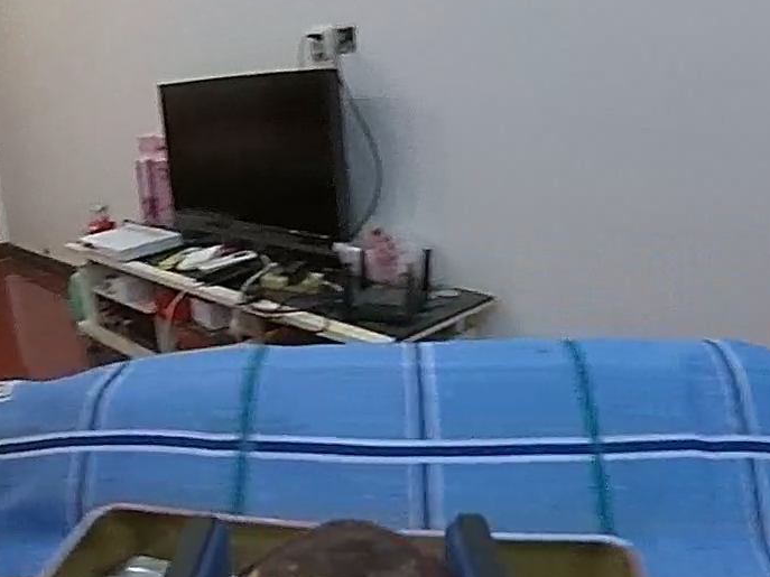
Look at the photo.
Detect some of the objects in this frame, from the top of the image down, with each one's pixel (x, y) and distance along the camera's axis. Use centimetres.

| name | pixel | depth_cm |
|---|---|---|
| black television | [263, 150] | 182.3 |
| pink bottle | [151, 161] | 228.7 |
| tv stand | [131, 308] | 220.8 |

